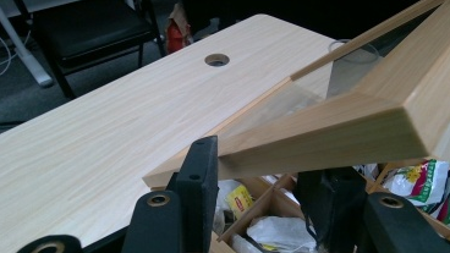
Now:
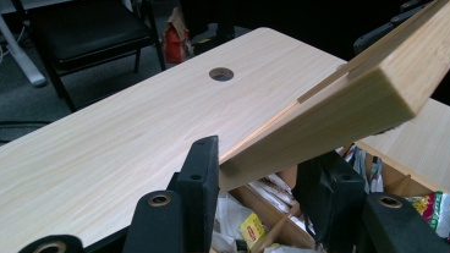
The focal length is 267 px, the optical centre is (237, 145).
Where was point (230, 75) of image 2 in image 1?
[226, 60]
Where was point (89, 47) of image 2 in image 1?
[91, 43]
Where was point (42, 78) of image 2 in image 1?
[48, 79]
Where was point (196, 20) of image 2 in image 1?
[198, 16]
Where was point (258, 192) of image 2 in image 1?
hidden
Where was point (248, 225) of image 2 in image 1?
[236, 196]
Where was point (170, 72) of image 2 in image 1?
[166, 60]
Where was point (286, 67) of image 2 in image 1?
[283, 51]
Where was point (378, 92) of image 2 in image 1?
on the gripper
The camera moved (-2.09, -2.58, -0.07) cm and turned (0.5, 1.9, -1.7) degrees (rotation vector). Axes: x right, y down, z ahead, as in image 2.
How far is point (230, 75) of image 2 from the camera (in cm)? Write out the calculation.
Same point in image 1: (226, 60)
Lens distortion: small
With the camera's turn undone = (226, 60) rotated by (-0.5, -1.9, 1.7) degrees = (220, 62)
Disparity in y = 62 − 75 = -13 px
Pixels from centre = 62 − 145 = -83 px
Depth = (focal length × move down − pixels from centre × move ahead) ÷ disparity = (267 × (-2.58) − (-83) × (-0.07)) ÷ (-13) = (-688.86 − 5.81) ÷ (-13) = -694.67 ÷ (-13) = 53.4 cm
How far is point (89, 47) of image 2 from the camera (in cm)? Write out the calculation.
Same point in image 1: (91, 43)
Lens distortion: small
With the camera's turn undone = (91, 43) rotated by (-0.5, -1.9, 1.7) degrees = (83, 39)
Disparity in y = 39 − 47 = -8 px, too small to triangulate
Depth by eye ≈ 96.9 cm
